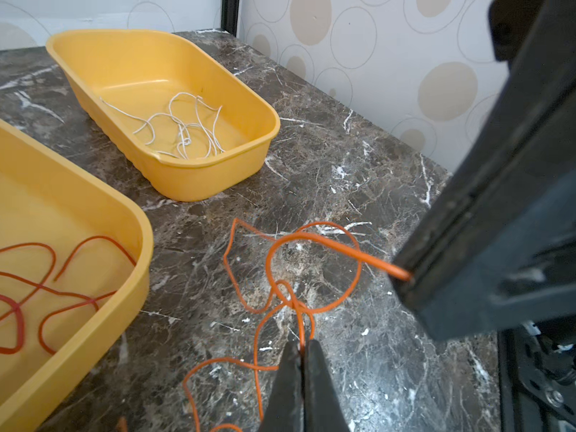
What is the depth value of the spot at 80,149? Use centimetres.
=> 27.6 centimetres
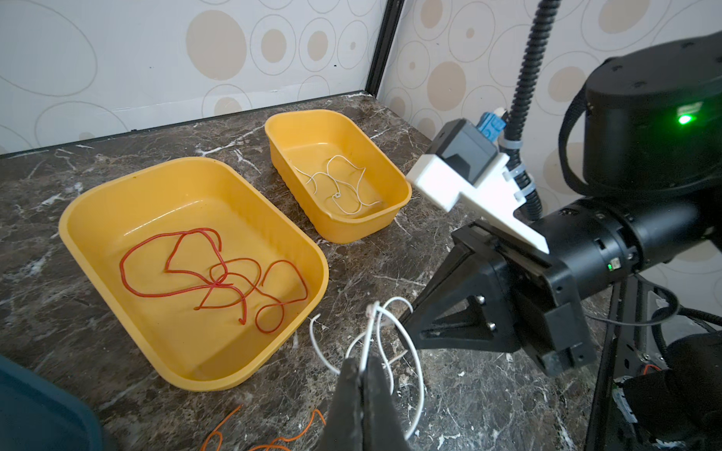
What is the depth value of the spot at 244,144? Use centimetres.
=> 46.5 centimetres
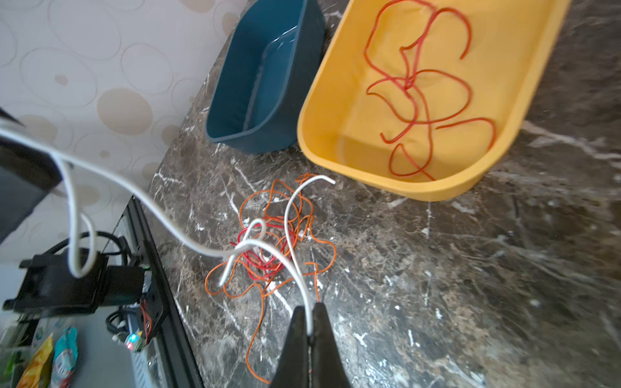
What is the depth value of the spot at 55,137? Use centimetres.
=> 47.2 centimetres
